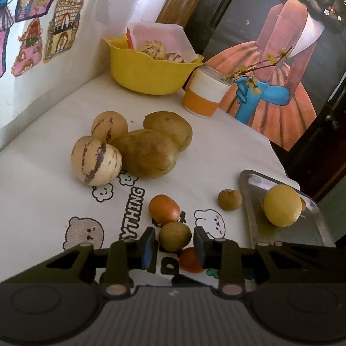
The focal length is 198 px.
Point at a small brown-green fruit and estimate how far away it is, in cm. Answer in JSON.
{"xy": [175, 236], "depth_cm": 15.3}
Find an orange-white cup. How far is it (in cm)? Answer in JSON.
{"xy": [206, 91], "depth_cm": 36.9}
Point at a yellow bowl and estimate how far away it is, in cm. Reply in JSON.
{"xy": [151, 77], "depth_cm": 32.2}
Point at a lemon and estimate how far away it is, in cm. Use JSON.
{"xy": [282, 205], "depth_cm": 22.8}
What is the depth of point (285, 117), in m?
0.735
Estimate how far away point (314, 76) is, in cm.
58.0
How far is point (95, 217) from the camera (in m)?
0.160
